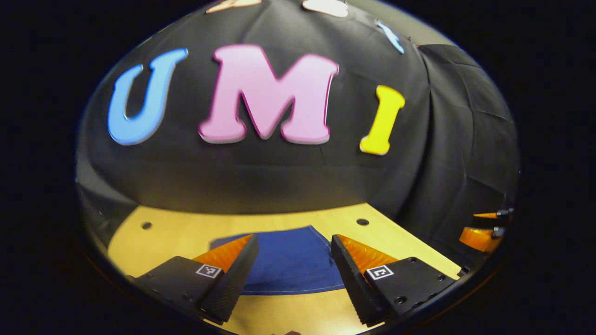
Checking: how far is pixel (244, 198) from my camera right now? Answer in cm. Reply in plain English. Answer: The distance from the camera to pixel (244, 198) is 49 centimeters.
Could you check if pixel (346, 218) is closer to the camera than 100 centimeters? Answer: Yes
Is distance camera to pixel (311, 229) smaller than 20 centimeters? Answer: No
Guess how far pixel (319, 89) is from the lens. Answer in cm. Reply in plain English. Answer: Looking through the camera, pixel (319, 89) is about 37 centimeters away.
